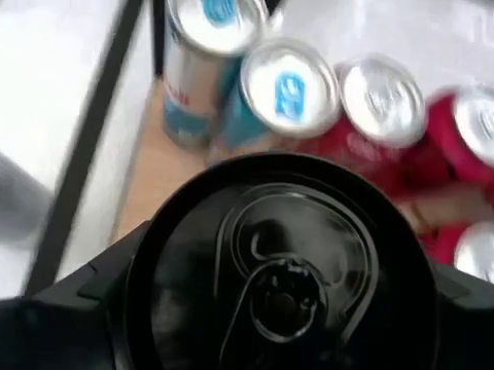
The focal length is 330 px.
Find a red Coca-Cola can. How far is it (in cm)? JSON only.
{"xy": [479, 127], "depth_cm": 19.9}
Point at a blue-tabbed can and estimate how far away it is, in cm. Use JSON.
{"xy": [282, 112], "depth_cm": 16.5}
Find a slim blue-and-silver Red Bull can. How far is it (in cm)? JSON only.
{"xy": [215, 27], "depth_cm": 17.1}
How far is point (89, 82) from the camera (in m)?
0.34
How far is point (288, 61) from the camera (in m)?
0.17
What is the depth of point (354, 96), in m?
0.19
